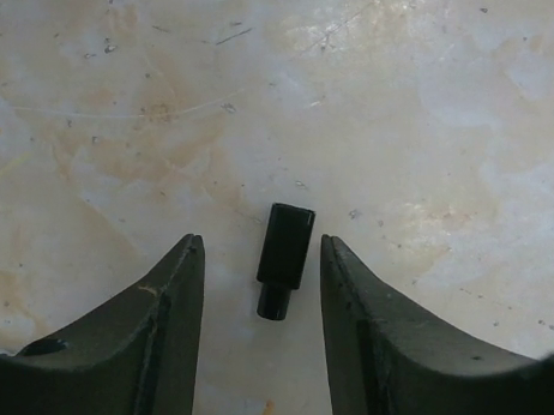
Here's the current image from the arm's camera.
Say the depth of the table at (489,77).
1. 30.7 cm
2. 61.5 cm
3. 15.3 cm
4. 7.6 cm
3
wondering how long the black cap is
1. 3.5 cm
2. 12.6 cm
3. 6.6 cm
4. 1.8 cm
1
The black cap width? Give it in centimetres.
1.3 cm
